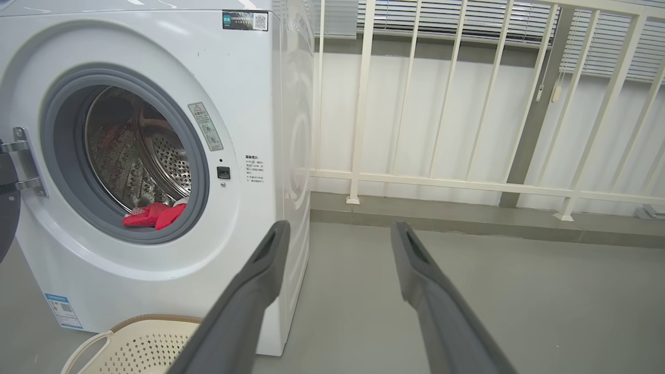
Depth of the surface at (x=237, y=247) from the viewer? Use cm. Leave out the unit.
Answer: 50.6
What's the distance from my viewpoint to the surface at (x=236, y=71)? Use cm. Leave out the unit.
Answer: 38.9
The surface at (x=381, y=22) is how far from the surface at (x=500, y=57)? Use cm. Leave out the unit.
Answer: 58.3
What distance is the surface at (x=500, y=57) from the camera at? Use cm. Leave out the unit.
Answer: 114.3
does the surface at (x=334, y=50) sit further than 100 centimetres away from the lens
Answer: yep
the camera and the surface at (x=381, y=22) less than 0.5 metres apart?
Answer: nope
